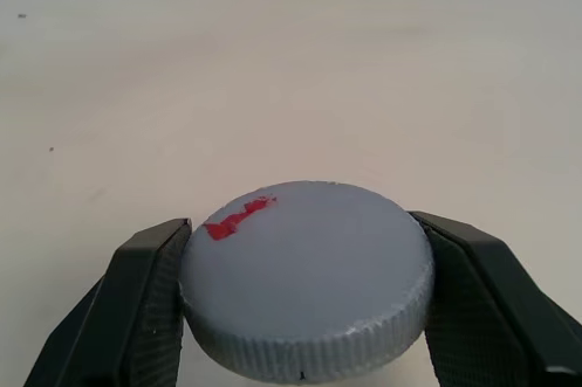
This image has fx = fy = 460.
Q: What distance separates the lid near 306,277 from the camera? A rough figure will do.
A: ~8 cm.
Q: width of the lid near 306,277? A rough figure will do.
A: ~4 cm.
